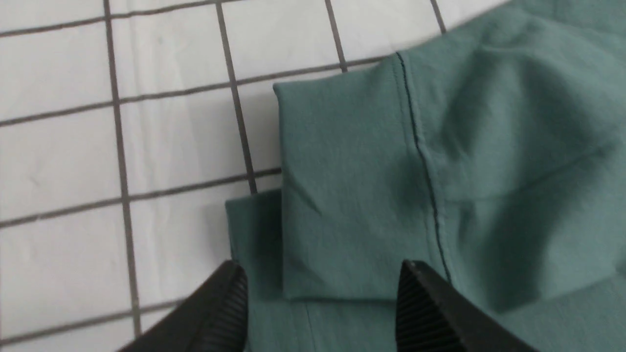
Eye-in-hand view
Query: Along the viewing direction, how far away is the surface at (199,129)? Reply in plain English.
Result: From the lens, the surface at (199,129) is about 345 millimeters away.
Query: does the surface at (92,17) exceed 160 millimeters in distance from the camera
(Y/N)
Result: Y
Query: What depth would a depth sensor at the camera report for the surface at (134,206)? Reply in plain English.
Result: In camera coordinates, the surface at (134,206) has a depth of 327 millimeters.
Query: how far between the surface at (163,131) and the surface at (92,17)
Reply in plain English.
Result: The estimated distance from the surface at (92,17) to the surface at (163,131) is 116 millimeters.
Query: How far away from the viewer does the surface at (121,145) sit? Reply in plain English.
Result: The surface at (121,145) appears at a camera distance of 339 millimeters.
